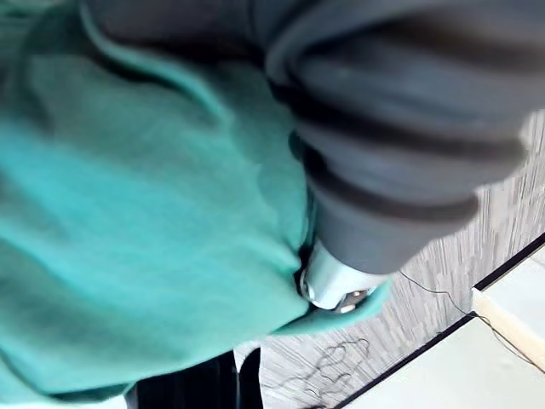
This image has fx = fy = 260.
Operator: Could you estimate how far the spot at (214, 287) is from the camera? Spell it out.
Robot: Seven centimetres
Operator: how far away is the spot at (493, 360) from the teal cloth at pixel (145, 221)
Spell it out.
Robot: Two hundred four centimetres
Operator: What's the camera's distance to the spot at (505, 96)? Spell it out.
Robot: Four centimetres
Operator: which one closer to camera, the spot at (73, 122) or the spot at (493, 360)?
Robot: The spot at (73, 122)
